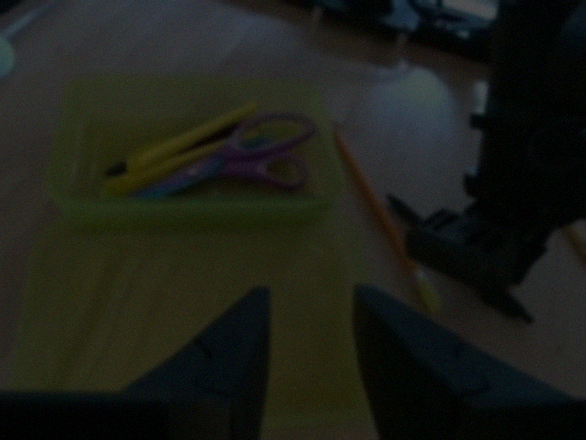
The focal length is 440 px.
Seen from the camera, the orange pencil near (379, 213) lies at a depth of 37.5 cm.
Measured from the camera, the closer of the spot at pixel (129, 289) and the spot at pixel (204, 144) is the spot at pixel (129, 289).
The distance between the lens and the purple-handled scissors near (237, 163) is 36.0 cm.
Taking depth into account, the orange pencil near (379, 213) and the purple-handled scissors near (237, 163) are 12.7 cm apart.
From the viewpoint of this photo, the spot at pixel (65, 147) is 33.4 cm away.
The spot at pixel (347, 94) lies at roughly 47.4 cm from the camera.
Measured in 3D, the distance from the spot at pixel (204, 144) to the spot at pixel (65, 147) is 11.2 cm.
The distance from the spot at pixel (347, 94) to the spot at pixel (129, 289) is 30.7 cm.
